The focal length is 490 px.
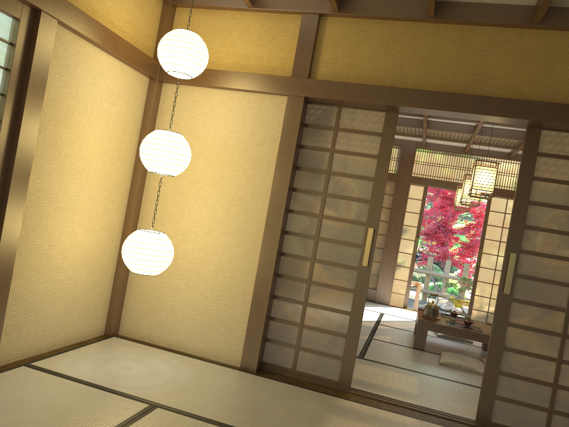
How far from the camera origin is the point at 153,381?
132 inches

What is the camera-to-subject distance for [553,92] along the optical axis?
3482mm

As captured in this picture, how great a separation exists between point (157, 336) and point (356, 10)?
3109 millimetres

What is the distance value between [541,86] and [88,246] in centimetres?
356

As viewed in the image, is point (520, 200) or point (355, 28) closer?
point (520, 200)

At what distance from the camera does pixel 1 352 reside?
3.16 meters

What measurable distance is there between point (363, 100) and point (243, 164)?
1089 mm

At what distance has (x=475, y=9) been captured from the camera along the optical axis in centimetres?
358

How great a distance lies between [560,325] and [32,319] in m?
3.70

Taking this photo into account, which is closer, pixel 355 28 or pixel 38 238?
pixel 38 238

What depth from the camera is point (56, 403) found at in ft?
9.10

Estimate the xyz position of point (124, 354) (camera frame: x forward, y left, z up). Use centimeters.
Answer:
(377, 122, -108)

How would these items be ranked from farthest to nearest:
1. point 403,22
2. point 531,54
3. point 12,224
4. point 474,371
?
point 474,371
point 403,22
point 531,54
point 12,224

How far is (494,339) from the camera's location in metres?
3.61

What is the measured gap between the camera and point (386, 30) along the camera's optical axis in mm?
3816

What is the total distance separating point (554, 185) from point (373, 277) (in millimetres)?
5619

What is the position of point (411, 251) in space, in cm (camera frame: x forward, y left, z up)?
(896, -231, -69)

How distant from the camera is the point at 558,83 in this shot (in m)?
3.48

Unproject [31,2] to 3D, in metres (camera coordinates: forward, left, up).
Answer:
(2.85, 1.46, 1.22)

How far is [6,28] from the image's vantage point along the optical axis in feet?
9.26

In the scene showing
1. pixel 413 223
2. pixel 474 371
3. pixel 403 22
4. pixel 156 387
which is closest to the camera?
pixel 156 387

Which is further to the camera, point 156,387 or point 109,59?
point 109,59

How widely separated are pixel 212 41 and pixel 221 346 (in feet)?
8.38
